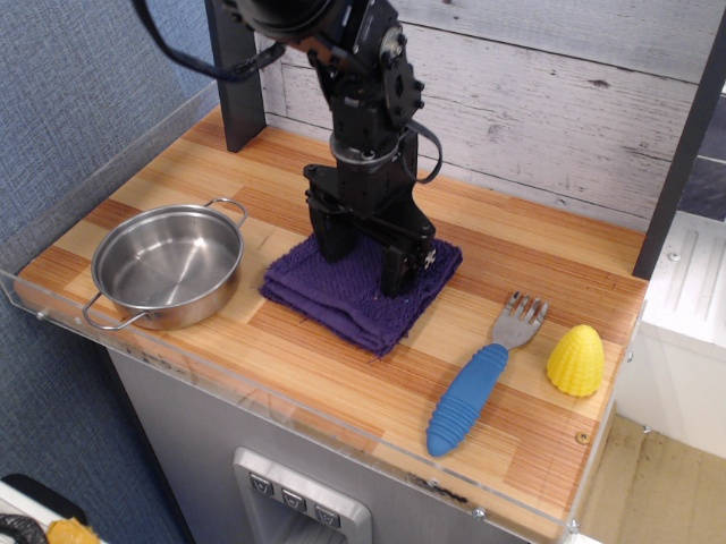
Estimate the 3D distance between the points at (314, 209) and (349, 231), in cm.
4.2
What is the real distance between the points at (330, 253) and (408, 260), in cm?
7.2
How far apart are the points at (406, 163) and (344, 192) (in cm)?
4.2
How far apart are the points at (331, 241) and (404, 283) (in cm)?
5.8
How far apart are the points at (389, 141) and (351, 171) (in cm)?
2.9
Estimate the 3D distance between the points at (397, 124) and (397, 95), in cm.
1.8
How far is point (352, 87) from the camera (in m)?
0.37
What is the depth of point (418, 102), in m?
0.39
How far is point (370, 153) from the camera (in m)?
0.39
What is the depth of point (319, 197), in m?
0.45
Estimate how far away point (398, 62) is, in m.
0.35
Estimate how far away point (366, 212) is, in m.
0.42
